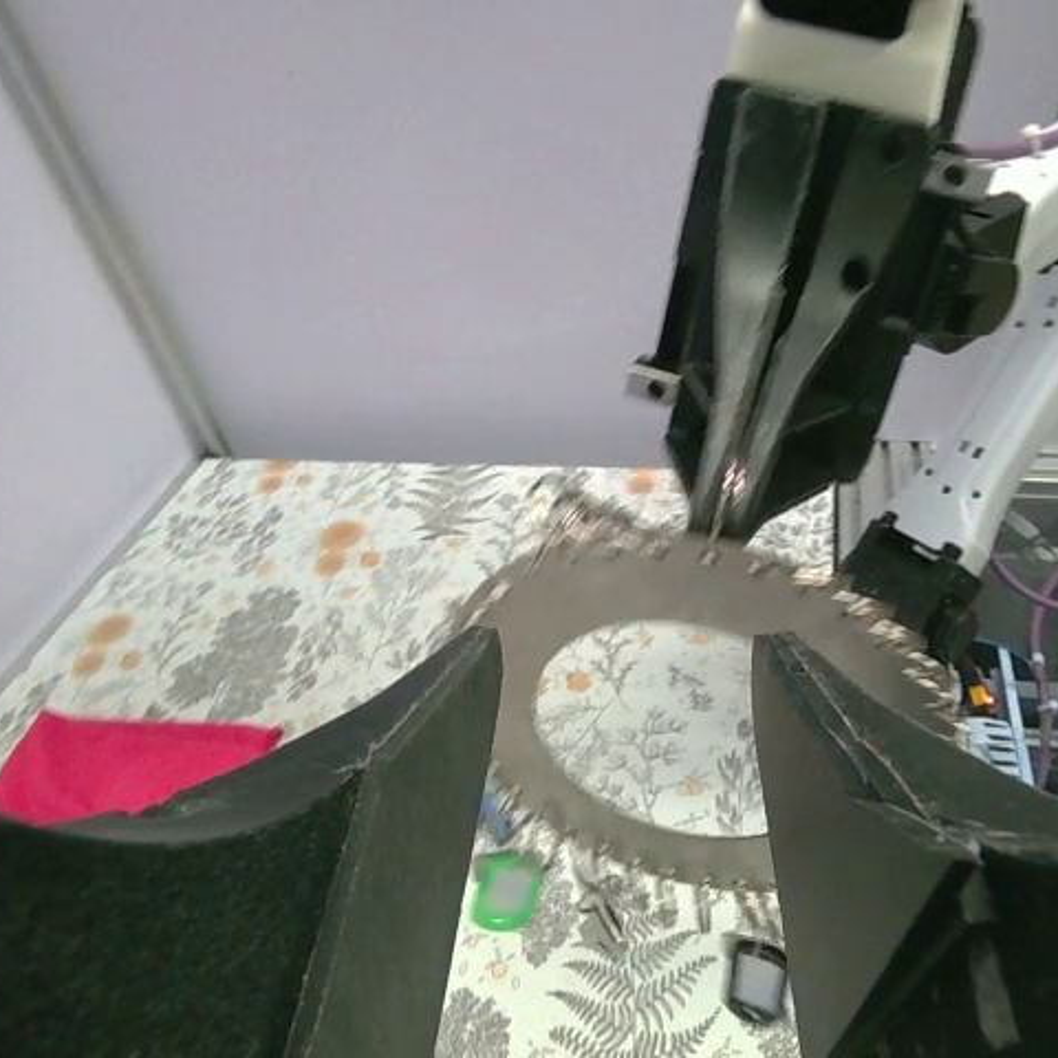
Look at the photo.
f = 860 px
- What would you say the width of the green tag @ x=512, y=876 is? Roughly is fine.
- ~40 millimetres
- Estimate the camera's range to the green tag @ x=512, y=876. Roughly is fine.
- ~567 millimetres
